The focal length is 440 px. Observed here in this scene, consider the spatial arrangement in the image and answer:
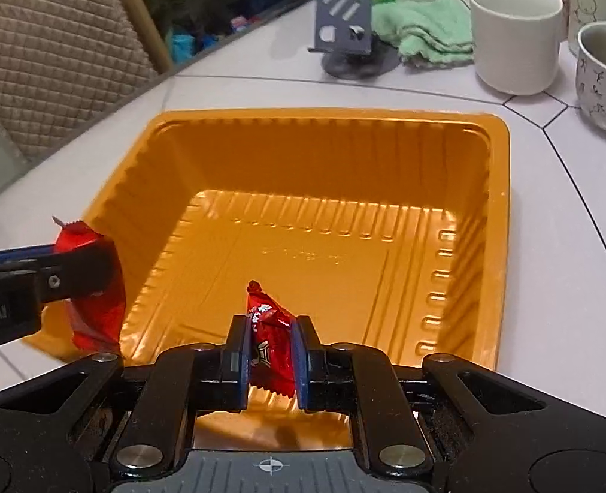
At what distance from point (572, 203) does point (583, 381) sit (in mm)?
130

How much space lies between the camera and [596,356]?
0.218 meters

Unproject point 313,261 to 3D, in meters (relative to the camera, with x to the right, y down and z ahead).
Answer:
(0.007, 0.010, 0.306)

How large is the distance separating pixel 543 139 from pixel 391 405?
323 millimetres

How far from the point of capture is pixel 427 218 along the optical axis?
0.303 metres

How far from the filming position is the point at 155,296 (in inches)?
12.54

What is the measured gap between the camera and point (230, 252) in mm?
328

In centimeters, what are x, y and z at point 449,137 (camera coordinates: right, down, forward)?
(9.3, -6.7, 26.6)

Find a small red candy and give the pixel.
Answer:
(269, 338)

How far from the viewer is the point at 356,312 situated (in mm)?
275

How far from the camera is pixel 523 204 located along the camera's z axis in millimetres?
291

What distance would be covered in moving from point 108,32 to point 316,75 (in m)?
0.748

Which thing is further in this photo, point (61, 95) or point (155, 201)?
point (61, 95)

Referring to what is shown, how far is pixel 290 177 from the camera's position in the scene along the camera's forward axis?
334mm

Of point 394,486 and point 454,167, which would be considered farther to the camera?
point 454,167

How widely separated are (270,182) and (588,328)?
0.822ft

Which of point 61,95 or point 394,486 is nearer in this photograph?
point 394,486

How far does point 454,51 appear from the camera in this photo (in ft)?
1.264

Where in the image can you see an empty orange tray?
[499, 188]
